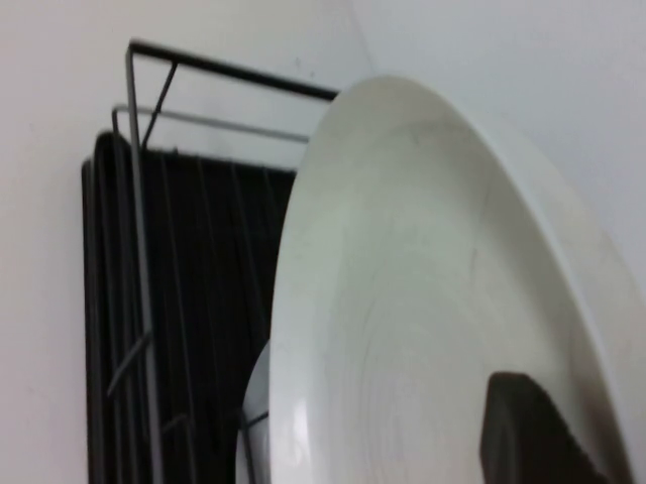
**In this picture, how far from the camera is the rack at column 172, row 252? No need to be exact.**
44 cm

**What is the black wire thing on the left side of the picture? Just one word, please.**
Rack

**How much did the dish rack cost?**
Can't tell from a photo.

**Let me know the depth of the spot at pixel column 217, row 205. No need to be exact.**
48 cm

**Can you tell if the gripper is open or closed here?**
No, only a dark shape that may be part of it shows at the bottom edge, so I can't tell.

